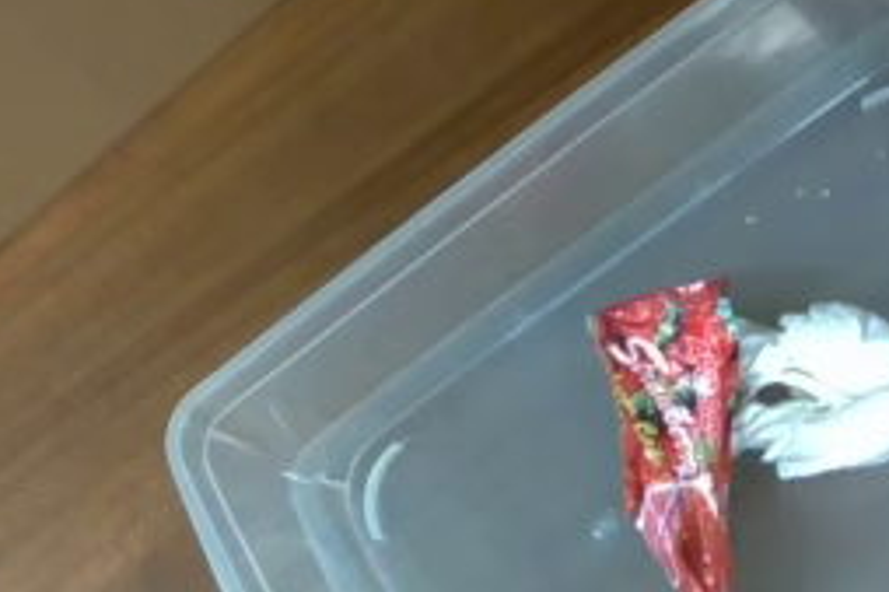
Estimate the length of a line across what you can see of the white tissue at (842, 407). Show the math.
Real span: about 5.3 cm
Edges: (825, 307), (853, 469)
Span in the image = sqrt((853 - 825)^2 + (469 - 307)^2) = 164 px
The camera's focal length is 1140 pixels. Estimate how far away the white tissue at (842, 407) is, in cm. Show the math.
Distance = focal length * real span / span in the image = 1140 * 5.3 / 164 = 36.8 cm
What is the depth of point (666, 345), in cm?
38.5
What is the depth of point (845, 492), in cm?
38.6
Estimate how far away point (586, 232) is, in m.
0.428
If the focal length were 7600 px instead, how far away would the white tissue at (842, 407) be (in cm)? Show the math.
Distance = focal length * real span / span in the image = 7600 * 5.3 / 164 = 245.6 cm
